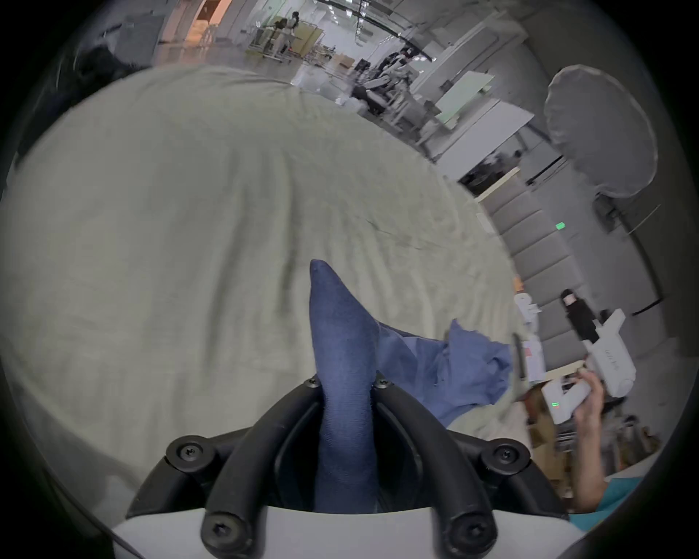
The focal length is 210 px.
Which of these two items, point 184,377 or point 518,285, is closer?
point 184,377

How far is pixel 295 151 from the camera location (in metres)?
0.37

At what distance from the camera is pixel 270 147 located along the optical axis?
33.6 cm

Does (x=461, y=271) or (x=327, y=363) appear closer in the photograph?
(x=327, y=363)

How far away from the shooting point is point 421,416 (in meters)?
0.07

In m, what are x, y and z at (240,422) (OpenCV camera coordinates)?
(-0.102, 0.133, 0.147)

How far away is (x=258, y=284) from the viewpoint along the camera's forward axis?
21.8 cm

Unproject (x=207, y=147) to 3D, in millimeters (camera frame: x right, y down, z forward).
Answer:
(-247, -231, 256)

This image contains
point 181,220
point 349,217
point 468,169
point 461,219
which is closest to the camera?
point 181,220

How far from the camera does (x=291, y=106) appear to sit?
0.48m

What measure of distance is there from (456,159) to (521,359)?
125.39 inches

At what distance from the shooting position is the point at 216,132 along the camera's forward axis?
0.28 metres

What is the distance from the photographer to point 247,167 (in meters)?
0.28

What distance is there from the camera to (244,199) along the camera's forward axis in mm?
254

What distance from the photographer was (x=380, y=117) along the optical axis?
301.9 cm

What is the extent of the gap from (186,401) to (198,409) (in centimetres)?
1.3

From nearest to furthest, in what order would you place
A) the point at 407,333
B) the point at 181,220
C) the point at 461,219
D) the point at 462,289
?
the point at 181,220, the point at 407,333, the point at 462,289, the point at 461,219

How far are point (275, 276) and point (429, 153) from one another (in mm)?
4271

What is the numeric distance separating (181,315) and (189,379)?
0.206 ft

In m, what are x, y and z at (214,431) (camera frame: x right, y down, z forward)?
(-0.124, 0.139, 0.130)

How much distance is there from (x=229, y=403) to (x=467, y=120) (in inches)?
168.84

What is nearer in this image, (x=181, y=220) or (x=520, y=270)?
(x=181, y=220)

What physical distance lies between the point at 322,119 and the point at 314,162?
1.026ft
